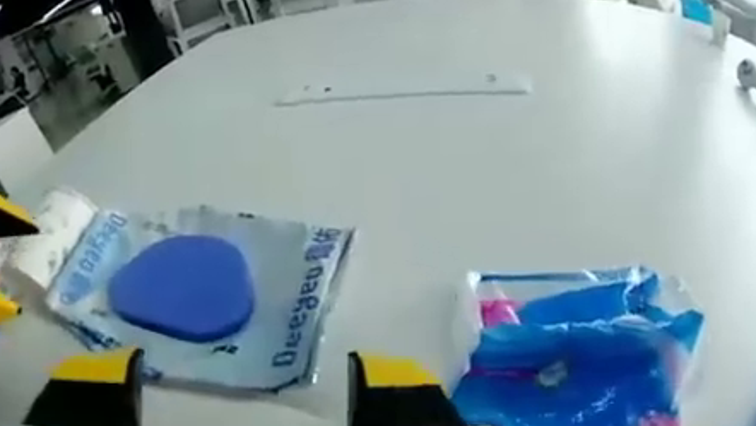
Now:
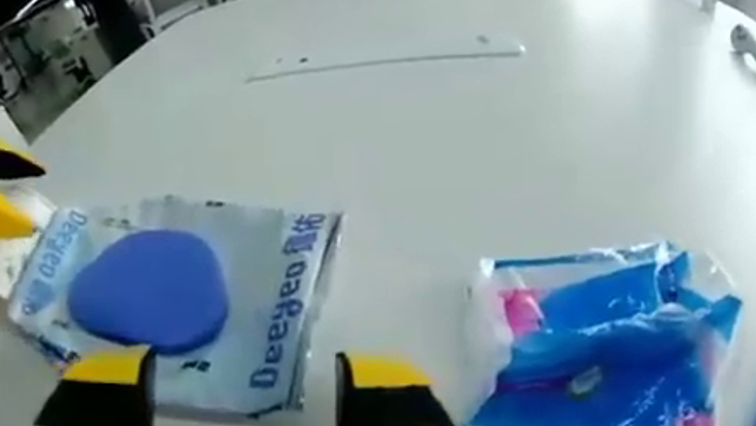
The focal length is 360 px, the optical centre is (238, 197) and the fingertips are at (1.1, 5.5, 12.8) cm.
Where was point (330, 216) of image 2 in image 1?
[345, 231]
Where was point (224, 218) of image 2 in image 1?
[253, 227]
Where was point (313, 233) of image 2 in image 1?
[331, 244]
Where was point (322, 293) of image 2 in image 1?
[336, 291]
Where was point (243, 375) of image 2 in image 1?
[266, 357]
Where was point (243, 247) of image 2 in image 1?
[269, 252]
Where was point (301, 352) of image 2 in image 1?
[317, 338]
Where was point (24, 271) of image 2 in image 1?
[65, 264]
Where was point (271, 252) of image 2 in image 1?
[294, 258]
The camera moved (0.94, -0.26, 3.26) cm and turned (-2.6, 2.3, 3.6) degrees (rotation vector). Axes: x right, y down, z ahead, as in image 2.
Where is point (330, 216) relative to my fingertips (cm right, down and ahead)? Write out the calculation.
In image 1: (345, 231)
Lens distortion: small
Corrected for the turn = (345, 231) rotated by (2.6, -2.3, -3.6) degrees = (331, 208)
Disparity in y = 208 − 216 = -8 px, too small to triangulate
Depth ≈ 17.0 cm
Right of the camera ≈ 4.5 cm
Down from the camera ≈ 0.9 cm
Offset = (right, down, depth) − fingertips = (4.5, 0.9, 17.0) − (1.1, 5.5, 12.8) = (3.4, -4.6, 4.2) cm
Would closing now pinch that exact spot? no
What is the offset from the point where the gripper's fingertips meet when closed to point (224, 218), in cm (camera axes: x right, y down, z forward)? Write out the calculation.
In image 1: (253, 227)
Lens distortion: small
Corrected for the turn = (253, 227) rotated by (2.6, -2.3, -3.6) degrees = (240, 210)
Disparity in x = 240 − 224 = 16 px
Pixels from centre = 240 − 238 = 2 px
Depth = (focal length × move right − pixels from centre × move ahead) / disparity = (360 × 0.94 − 2 × 3.26) / 16 = (338.4 − 6.52) / 16 = 331.88 / 16 = 20.7 cm
Right of the camera = (x − centre x) × depth / focal length = (224 − 238) × 20.7 / 360 = -0.8 cm
Down from the camera = (y − centre y) × depth / focal length = (218 − 197) × 20.7 / 360 = 1.2 cm
Offset = (right, down, depth) − fingertips = (-0.8, 1.2, 20.7) − (1.1, 5.5, 12.8) = (-1.9, -4.3, 7.9) cm
Would closing now pinch that exact spot? no
